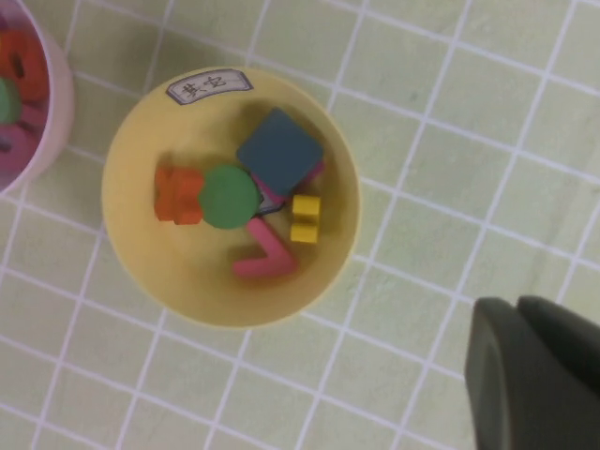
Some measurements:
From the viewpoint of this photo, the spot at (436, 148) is 29.9 cm away.
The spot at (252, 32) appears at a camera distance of 30.4 cm.
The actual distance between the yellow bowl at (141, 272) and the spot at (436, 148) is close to 16.4 cm.
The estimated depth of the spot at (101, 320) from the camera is 33.0 cm.
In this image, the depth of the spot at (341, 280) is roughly 31.1 cm.
